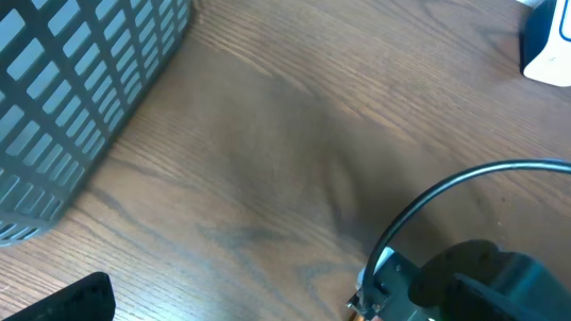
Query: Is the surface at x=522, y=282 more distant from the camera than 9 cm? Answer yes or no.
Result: yes
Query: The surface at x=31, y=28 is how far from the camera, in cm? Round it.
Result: 19 cm
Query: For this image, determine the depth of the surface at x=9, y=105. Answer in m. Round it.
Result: 0.20 m
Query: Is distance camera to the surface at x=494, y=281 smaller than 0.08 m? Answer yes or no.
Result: no
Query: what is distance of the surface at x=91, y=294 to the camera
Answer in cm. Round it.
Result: 9 cm
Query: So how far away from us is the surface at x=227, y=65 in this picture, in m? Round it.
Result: 0.46 m
